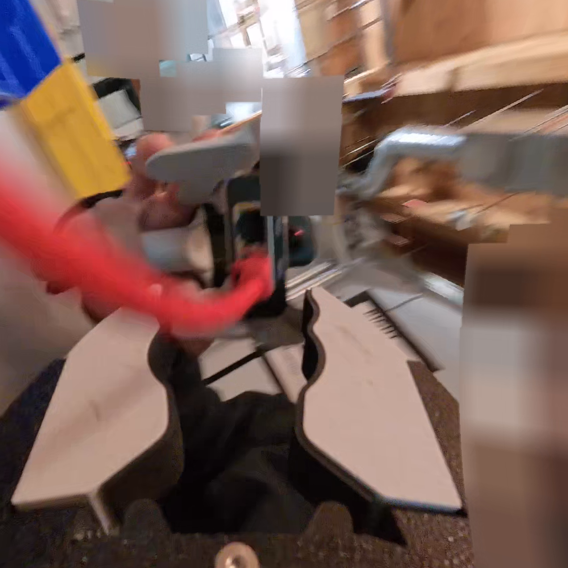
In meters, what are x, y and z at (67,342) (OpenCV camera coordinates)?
(-0.181, 0.049, 0.276)

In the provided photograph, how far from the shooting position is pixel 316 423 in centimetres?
7.3

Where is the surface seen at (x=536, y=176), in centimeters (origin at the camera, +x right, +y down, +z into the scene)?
(130.2, -54.4, 214.9)

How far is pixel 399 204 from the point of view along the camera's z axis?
364.6 cm

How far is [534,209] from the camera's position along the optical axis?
2893 millimetres

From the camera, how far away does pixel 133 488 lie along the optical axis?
6.0 centimetres

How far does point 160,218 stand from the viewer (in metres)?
0.212

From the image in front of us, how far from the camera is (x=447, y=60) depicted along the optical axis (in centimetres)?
309.6

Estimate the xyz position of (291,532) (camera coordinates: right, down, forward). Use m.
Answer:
(0.005, 0.182, 0.249)

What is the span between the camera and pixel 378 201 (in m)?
3.933

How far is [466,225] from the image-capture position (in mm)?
2944

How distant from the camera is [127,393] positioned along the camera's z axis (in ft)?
0.245
